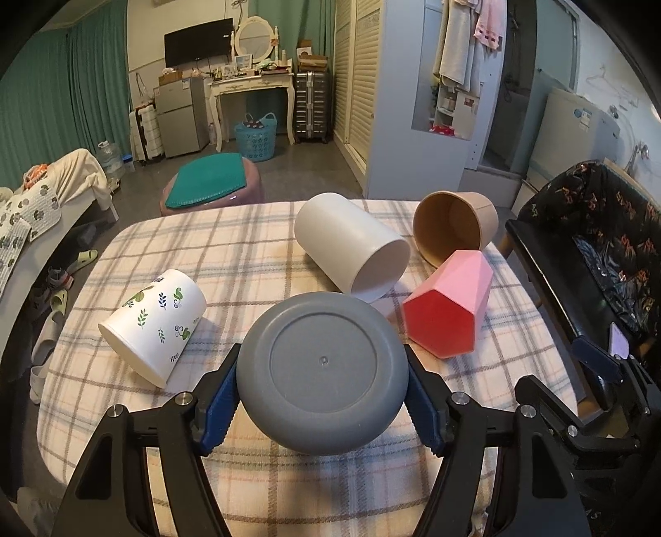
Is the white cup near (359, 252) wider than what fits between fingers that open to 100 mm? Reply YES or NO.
NO
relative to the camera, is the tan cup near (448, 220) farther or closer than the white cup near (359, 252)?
farther
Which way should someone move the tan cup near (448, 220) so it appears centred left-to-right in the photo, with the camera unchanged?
left
